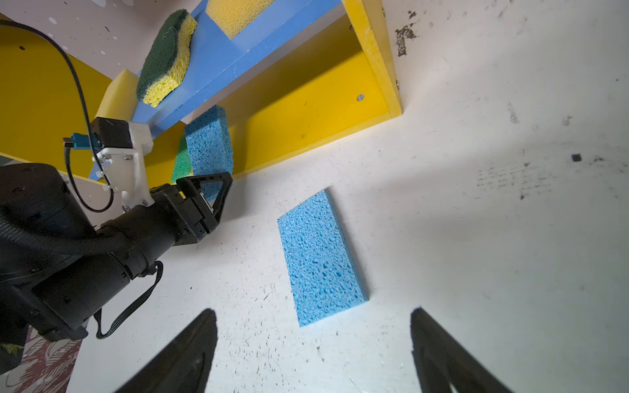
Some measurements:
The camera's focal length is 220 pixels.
Q: Reading the photo as a north-up map, which of the blue sponge at (326, 284) or the green sponge at (167, 62) would you reach first when walking in from its northern edge?
A: the green sponge
Q: For a grab at the centre of this view, which way should the robot correct to get the green sponge at (167, 62), left or right?
A: left
Q: Which side of the photo, top or bottom, should a crop start from so that the yellow sponge at (232, 14) disappears before the blue sponge at (326, 284)?
A: top
Q: If the gripper drifted off the green sponge at (167, 62) and ended up over the blue sponge at (326, 284), which way did it drift, right or left?
A: right
Q: From the wrist camera's view, on which side of the gripper, right or left, could another object sit while sharing the yellow sponge at (232, 14)'s side?
A: left
